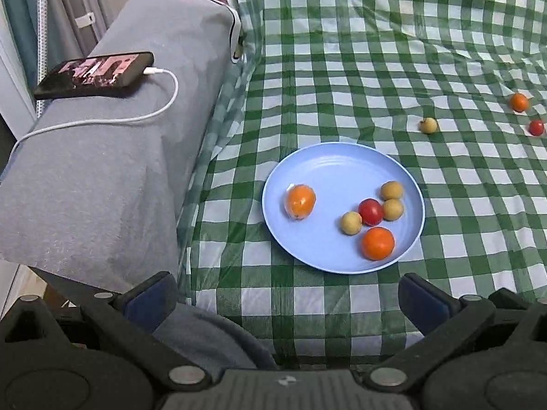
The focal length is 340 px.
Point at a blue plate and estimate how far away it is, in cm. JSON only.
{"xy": [326, 170], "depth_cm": 44.9}
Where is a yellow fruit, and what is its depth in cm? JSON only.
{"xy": [428, 124], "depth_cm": 50.6}
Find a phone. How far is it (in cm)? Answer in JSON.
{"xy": [94, 75], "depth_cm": 33.6}
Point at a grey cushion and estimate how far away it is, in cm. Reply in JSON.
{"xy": [115, 161], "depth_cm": 29.4}
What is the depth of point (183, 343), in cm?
27.0
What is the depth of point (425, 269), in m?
0.364
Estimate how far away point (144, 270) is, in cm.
29.5
